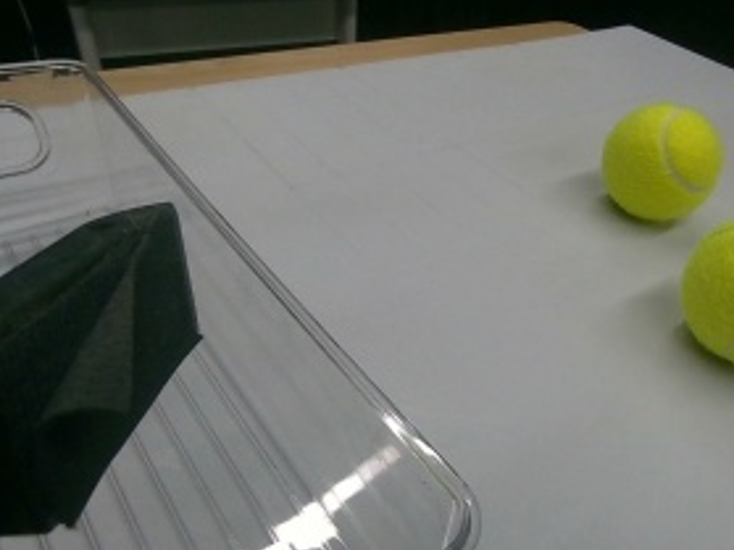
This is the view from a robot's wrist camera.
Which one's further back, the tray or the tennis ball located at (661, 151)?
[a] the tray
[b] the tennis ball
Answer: b
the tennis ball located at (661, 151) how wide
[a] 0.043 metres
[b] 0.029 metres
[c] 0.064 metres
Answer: c
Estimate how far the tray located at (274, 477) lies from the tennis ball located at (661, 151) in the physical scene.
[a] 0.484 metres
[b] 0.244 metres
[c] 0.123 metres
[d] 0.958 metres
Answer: b
